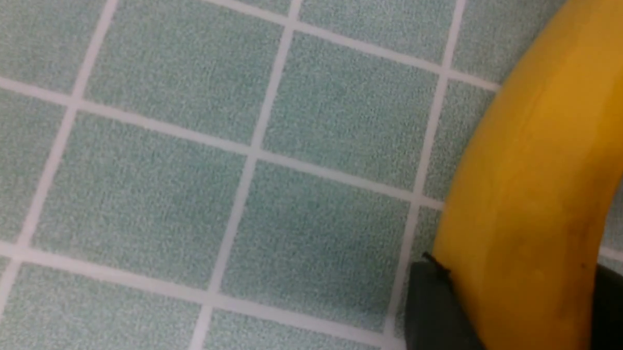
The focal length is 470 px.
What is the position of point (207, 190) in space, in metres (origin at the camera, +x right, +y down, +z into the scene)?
(-0.029, 0.004, 0.132)

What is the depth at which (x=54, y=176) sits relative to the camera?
0.13 metres

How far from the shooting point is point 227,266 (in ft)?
0.42

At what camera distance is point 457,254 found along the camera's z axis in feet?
0.34

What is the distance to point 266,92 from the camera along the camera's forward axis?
139 mm

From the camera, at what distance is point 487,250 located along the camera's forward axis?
96 millimetres

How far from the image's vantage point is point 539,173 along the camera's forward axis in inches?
3.84

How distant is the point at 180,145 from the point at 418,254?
0.244 ft

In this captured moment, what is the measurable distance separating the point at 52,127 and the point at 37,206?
22mm

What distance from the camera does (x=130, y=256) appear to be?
0.414ft

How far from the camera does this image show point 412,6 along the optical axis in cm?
14.8

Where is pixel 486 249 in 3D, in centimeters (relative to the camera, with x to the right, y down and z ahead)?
(3.6, 1.5, 9.6)

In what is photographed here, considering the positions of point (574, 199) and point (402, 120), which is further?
point (402, 120)

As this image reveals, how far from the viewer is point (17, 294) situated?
12.0cm

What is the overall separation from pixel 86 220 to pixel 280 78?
0.07 m

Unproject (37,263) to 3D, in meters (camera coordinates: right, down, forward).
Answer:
(-0.070, 0.023, 0.122)

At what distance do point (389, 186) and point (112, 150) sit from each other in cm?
7.8

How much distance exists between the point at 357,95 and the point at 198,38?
5.0 centimetres

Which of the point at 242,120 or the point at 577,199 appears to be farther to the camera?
the point at 242,120

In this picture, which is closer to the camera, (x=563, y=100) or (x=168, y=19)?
(x=563, y=100)

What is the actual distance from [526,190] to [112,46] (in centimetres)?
11.5
